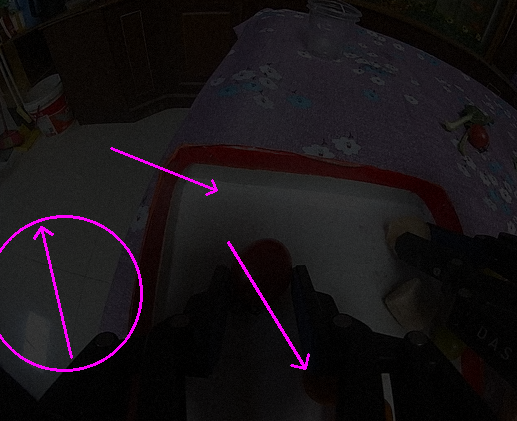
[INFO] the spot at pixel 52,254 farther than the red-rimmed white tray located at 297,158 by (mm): 712
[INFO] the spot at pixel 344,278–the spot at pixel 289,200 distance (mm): 61
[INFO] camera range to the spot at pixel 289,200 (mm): 165
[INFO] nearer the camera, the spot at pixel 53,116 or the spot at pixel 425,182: spot at pixel 425,182
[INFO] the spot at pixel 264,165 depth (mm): 154
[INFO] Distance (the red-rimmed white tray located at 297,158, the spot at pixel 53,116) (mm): 1663
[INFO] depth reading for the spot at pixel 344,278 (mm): 144
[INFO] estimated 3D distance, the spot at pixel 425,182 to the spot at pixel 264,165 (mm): 123
